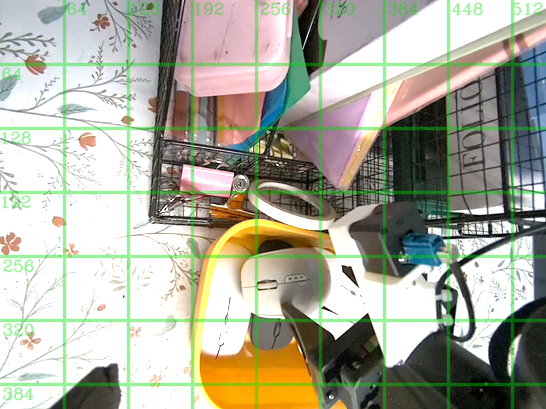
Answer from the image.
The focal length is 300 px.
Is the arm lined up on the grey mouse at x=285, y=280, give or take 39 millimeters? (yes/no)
No
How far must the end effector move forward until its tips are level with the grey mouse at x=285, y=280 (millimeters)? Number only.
153
